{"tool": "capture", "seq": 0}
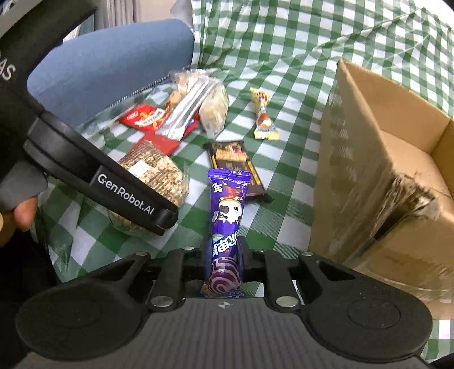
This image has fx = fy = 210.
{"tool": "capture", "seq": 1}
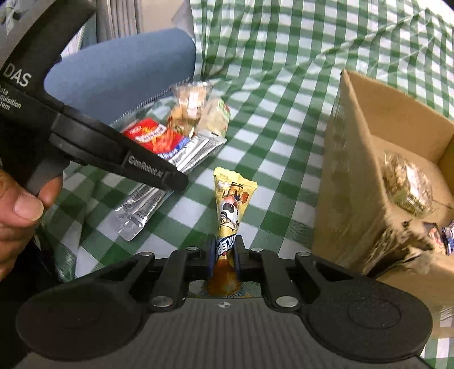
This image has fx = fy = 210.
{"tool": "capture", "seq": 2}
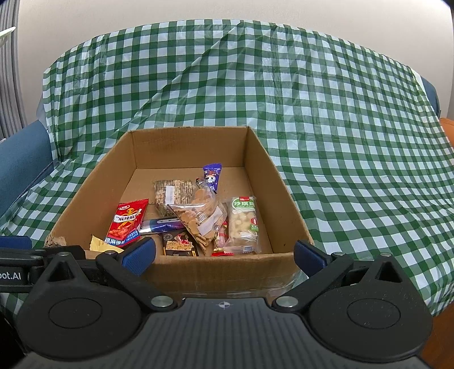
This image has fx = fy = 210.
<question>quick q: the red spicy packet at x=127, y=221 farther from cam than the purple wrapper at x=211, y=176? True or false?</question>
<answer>false</answer>
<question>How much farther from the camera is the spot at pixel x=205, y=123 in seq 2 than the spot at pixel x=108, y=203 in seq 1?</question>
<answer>0.365 meters</answer>
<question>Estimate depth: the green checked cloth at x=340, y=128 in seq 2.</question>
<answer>approximately 0.610 meters</answer>
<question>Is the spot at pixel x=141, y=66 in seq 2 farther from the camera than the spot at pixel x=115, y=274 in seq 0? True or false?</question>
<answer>true</answer>
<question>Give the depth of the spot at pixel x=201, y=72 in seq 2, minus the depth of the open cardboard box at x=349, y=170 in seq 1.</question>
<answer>0.471 meters</answer>
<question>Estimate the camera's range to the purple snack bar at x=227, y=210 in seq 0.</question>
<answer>approximately 0.149 meters</answer>
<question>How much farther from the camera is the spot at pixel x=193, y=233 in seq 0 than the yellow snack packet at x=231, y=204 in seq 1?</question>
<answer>0.053 meters</answer>
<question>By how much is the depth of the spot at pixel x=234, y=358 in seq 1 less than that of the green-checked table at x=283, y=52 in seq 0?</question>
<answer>0.447 meters</answer>
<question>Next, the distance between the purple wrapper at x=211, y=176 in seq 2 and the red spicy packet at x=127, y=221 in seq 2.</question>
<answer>approximately 0.182 meters</answer>
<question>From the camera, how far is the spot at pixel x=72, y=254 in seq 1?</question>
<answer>approximately 0.182 meters</answer>
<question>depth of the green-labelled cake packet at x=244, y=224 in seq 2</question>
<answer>approximately 0.310 meters</answer>
